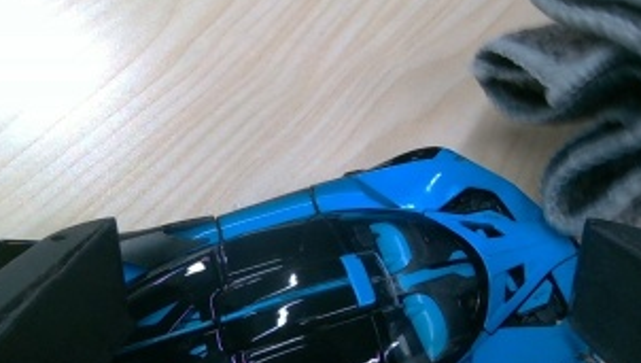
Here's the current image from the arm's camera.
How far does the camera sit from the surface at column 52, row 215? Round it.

0.14 m

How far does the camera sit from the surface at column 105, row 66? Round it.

0.18 m

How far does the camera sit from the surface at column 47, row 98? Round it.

0.17 m

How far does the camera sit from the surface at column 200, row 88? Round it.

0.17 m

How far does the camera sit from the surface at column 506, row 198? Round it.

0.12 m

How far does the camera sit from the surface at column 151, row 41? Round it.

0.18 m

